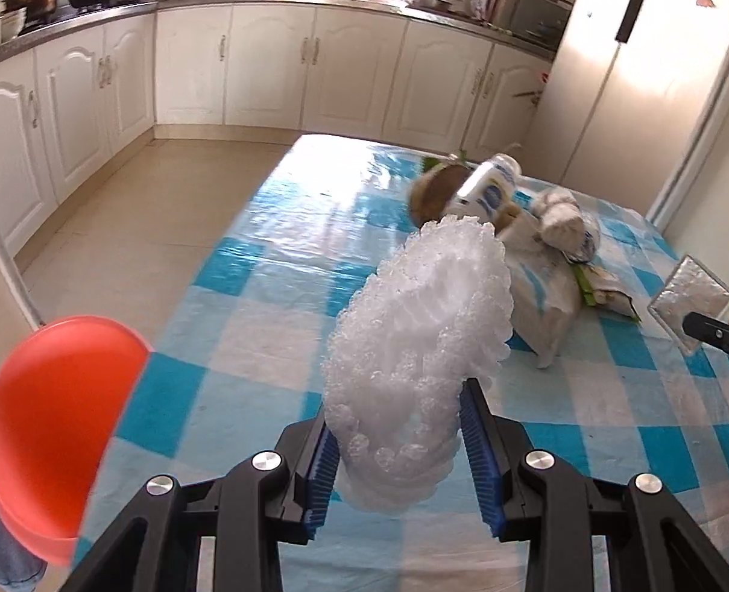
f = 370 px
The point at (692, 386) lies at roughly 231 mm from the camera.
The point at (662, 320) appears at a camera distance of 223 mm.
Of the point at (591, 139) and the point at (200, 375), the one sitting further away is the point at (591, 139).
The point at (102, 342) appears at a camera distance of 293 mm.
